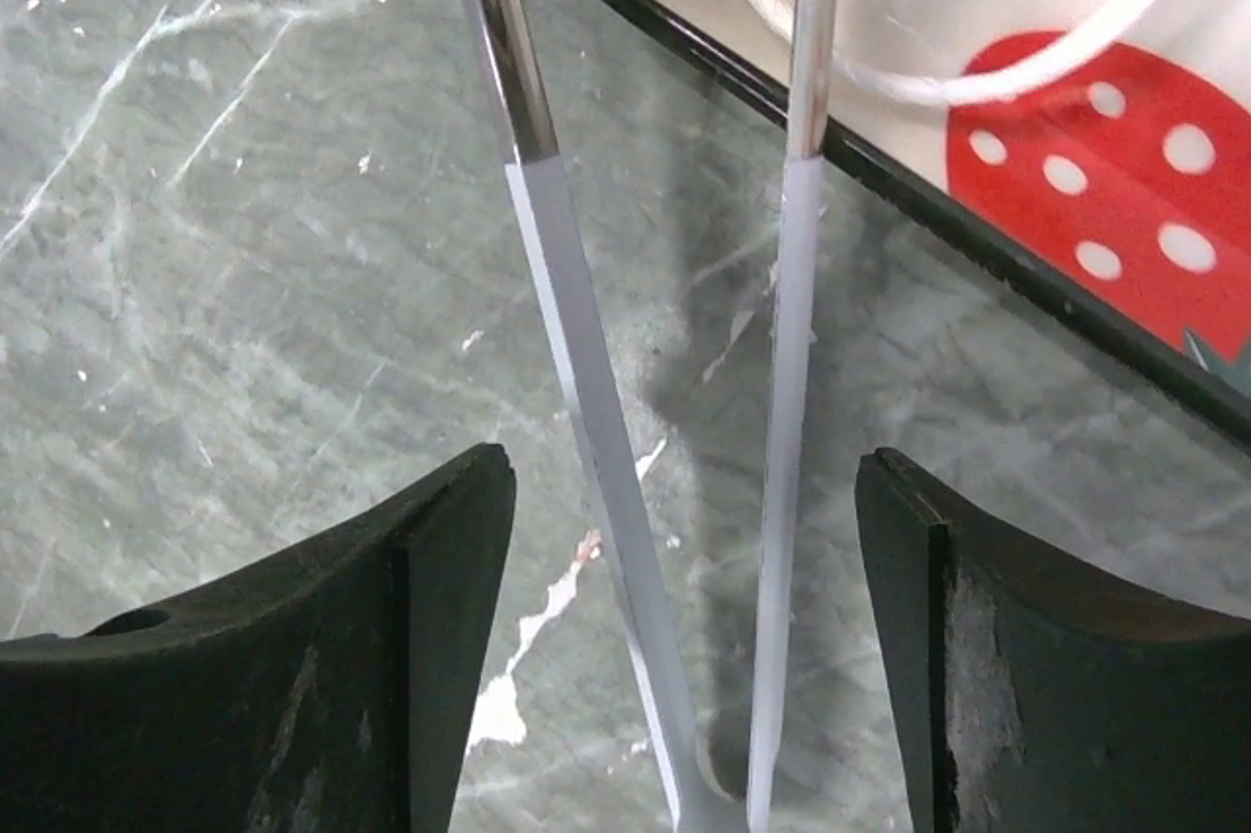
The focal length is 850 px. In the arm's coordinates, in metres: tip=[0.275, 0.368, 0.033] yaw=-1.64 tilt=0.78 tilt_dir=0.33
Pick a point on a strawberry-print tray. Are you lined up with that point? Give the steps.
Strawberry-print tray: pixel (1164, 196)
Going straight down, the gripper lands at: (732, 432)
Error right in the picture: about 0.075 m
Error up in the picture: about 0.046 m
Picture right, in the arm's axes = (cos(yaw), sin(yaw)) = (cos(-1.64), sin(-1.64)) = (-0.069, -0.998)
Picture up, in the arm's axes = (-sin(yaw), cos(yaw)) = (0.998, -0.069)
Move = error right * picture right + error up * picture up = 0.075 * (-0.069, -0.998) + 0.046 * (0.998, -0.069) = (0.041, -0.078) m
Target = tip + move = (0.275, 0.368) + (0.041, -0.078) = (0.316, 0.290) m
Distance to move = sqrt(0.041^2 + (-0.078)^2) = 0.088 m
Lined up (within 0.02 m)? 0.088 >= 0.02, so no
